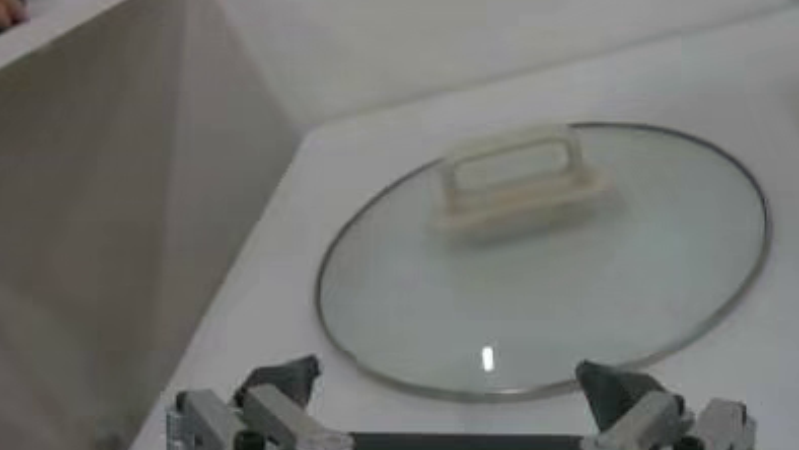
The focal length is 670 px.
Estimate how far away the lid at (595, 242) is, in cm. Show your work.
Real size: about 26.8 cm
Endpoints: (324, 324), (761, 193)
Size in pixels = sqrt((761 - 324)^2 + (324 - 193)^2) = 456 px
Depth = focal length * real size / size in pixels = 670 * 26.8 / 456 = 39.4 cm
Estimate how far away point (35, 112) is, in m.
0.73
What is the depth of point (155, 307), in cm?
86.5
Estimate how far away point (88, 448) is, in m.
1.03
